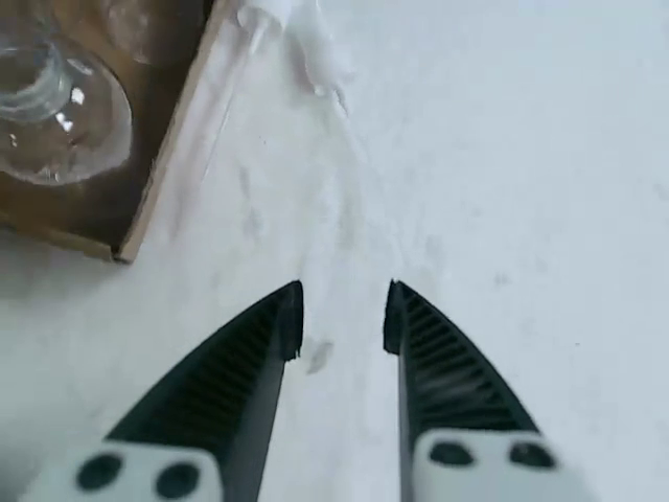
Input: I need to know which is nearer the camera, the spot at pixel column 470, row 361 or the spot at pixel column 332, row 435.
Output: The spot at pixel column 470, row 361.
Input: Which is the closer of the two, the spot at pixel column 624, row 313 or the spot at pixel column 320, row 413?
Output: The spot at pixel column 320, row 413.
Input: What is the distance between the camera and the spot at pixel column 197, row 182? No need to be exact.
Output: 25 cm.
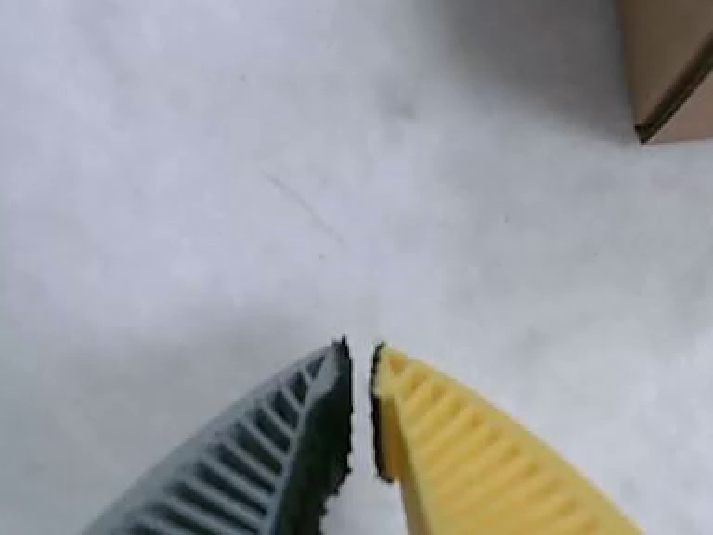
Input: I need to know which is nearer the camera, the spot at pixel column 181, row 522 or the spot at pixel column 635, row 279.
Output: The spot at pixel column 181, row 522.
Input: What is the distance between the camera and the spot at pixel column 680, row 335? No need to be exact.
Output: 17 cm.
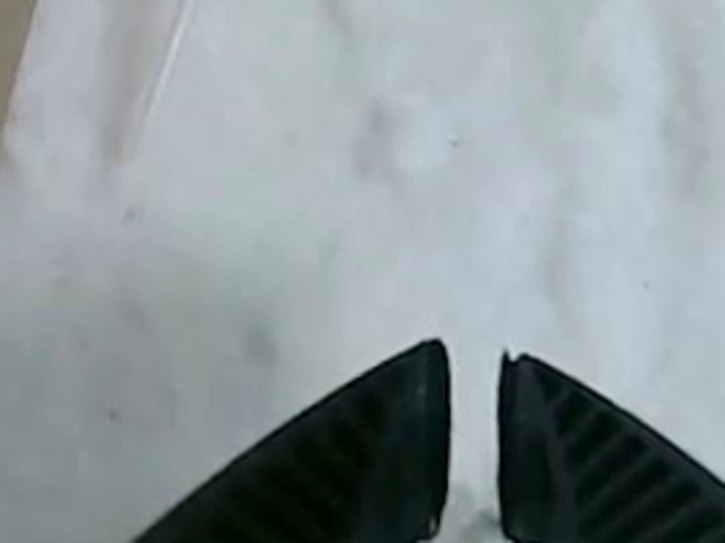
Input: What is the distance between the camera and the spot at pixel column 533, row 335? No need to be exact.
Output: 20 cm.
